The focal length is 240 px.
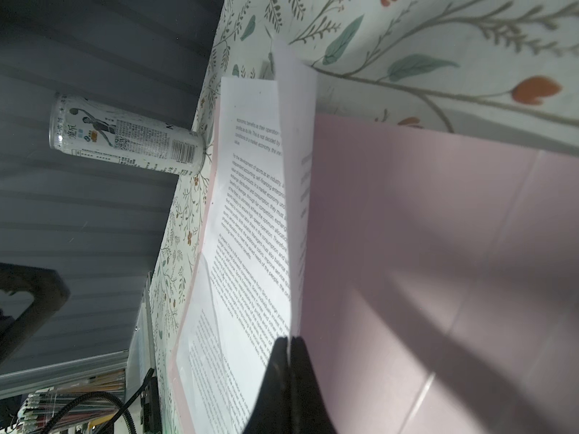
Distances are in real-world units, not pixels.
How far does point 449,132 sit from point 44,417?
2.805 feet

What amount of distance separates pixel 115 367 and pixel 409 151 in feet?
2.775

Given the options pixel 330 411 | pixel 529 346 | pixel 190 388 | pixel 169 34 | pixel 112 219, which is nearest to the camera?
pixel 529 346

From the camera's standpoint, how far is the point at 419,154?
4.01 inches

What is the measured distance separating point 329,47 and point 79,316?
695 millimetres

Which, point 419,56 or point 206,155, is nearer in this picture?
point 419,56

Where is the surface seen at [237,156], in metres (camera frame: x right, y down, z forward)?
(-0.048, -0.052, 0.223)

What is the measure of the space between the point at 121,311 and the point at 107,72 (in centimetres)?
49.7

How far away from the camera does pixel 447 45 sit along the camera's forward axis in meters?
0.097

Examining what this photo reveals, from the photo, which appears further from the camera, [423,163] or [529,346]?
[423,163]

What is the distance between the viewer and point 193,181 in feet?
1.138

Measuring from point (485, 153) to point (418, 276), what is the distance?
48 millimetres

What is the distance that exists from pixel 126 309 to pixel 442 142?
28.05 inches

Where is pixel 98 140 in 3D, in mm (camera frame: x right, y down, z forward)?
(-196, -74, 250)

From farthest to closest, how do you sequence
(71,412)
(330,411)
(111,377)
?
1. (111,377)
2. (71,412)
3. (330,411)

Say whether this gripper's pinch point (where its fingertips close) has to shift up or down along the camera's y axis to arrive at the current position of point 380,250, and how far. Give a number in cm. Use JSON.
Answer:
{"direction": "up", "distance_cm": 3.4}

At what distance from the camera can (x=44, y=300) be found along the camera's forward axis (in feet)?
0.373

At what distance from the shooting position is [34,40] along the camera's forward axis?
0.942ft

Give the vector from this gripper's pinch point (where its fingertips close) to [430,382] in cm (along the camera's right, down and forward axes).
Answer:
(5.3, 1.0, -0.3)

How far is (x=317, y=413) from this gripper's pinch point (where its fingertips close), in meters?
0.036

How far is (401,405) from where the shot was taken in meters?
0.100

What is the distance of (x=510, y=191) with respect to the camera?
0.078 meters

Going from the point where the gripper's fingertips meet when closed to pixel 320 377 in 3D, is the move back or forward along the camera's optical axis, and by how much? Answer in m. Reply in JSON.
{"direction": "forward", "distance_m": 0.040}

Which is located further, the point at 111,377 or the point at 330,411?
the point at 111,377

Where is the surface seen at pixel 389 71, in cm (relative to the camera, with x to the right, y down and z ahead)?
(4.9, -6.7, 11.7)

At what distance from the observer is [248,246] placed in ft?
0.622

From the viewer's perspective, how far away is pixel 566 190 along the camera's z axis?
6.9 cm
